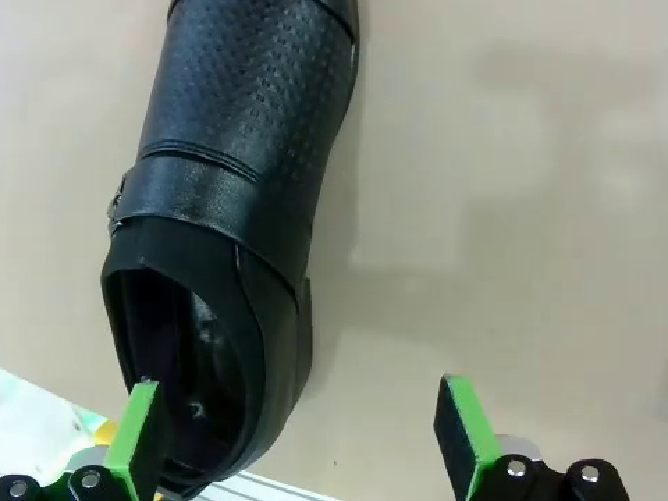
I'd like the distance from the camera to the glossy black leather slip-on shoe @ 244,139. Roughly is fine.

16 cm.

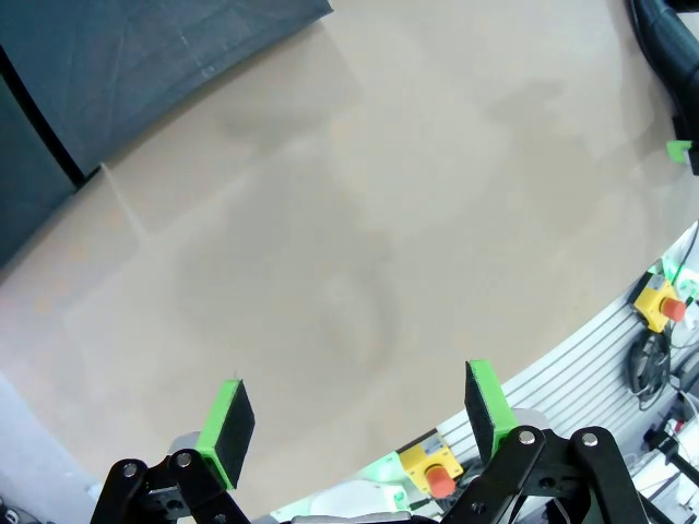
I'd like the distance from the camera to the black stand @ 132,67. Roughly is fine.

22 cm.

